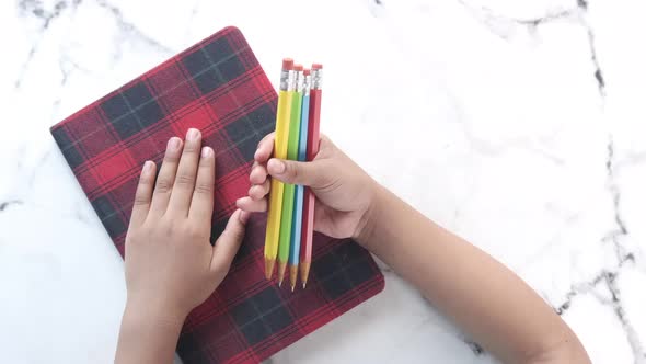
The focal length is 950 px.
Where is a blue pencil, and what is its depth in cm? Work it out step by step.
Position in the image: (300, 188)
Edges: (291, 288), (307, 69)
Size in the image = sqrt((307 - 291)^2 + (288 - 69)^2) = 220 px
True size ≈ 18.6 cm
Depth = focal length * true size / size in the image = 950 * 18.6 / 220 = 80.3 cm
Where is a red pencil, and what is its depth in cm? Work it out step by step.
Position in the image: (310, 156)
Edges: (303, 287), (316, 64)
Size in the image = sqrt((316 - 303)^2 + (287 - 64)^2) = 223 px
True size ≈ 18.6 cm
Depth = focal length * true size / size in the image = 950 * 18.6 / 223 = 79.2 cm
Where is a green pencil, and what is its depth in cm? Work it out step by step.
Position in the image: (290, 188)
Edges: (279, 284), (299, 65)
Size in the image = sqrt((299 - 279)^2 + (284 - 65)^2) = 220 px
True size ≈ 18.5 cm
Depth = focal length * true size / size in the image = 950 * 18.5 / 220 = 79.9 cm
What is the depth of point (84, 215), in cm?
88.4
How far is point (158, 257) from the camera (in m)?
0.852
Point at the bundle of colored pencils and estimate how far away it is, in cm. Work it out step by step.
Position in the image: (293, 196)
Edges: (291, 288), (300, 65)
Size in the image = sqrt((300 - 291)^2 + (288 - 65)^2) = 223 px
True size ≈ 18.6 cm
Depth = focal length * true size / size in the image = 950 * 18.6 / 223 = 79.2 cm
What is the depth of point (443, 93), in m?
0.922
